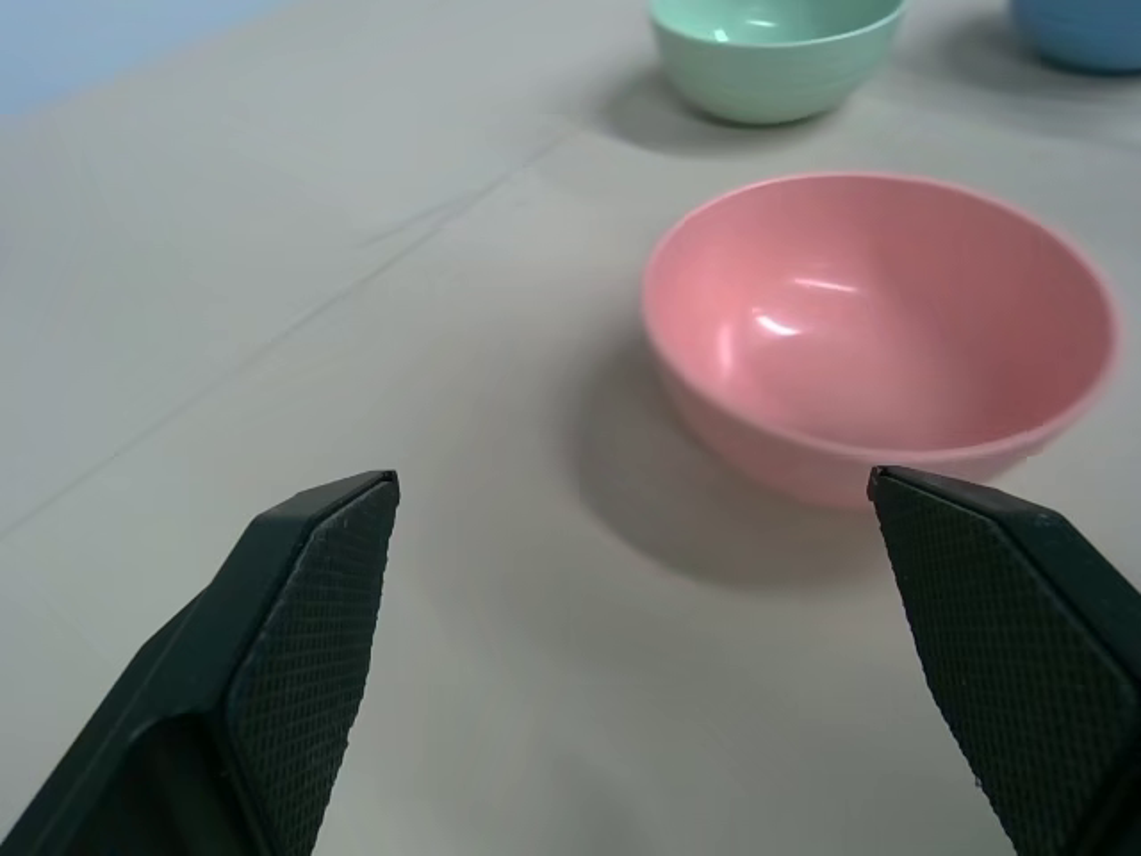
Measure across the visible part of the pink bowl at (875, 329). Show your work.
True size ≈ 13.0 cm
Edges: (665, 379), (1099, 278)
Size in the image = √((1099 − 665)² + (379 − 278)²) = 446 px
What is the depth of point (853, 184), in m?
0.251
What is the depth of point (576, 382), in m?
0.267
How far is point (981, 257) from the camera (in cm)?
23.5
